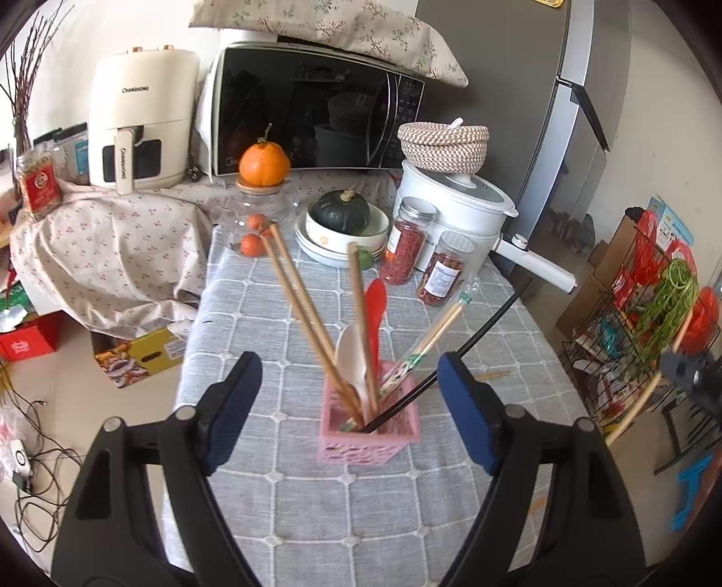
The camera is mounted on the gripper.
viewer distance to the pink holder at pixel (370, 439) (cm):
18
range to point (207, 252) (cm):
50
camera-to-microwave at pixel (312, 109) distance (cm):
45
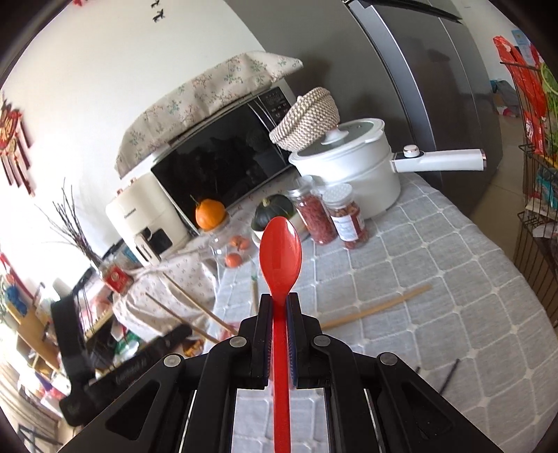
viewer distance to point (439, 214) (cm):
34
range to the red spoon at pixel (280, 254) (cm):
12
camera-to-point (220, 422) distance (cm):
4
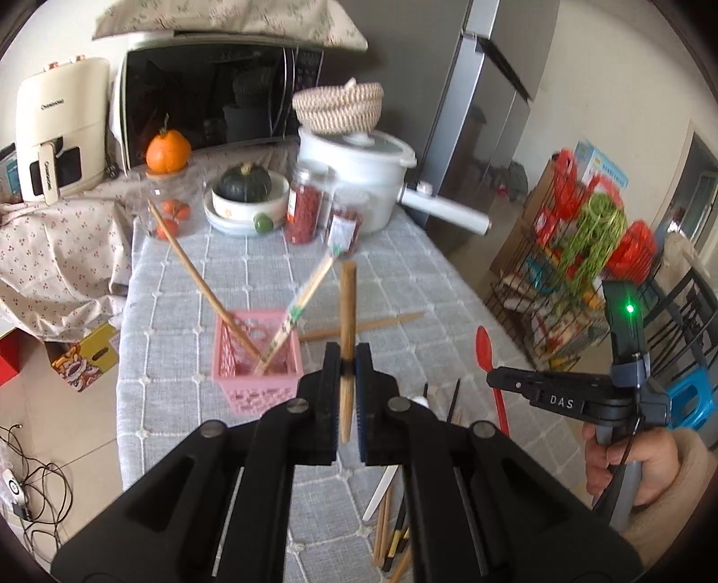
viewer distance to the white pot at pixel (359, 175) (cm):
45
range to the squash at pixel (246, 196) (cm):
44
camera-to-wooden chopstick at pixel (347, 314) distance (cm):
13
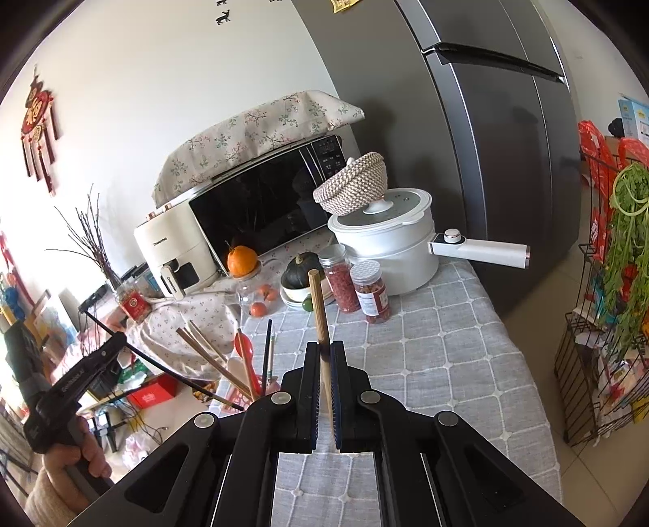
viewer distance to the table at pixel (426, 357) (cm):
39
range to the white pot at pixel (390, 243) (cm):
45
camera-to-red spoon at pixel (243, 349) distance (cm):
34
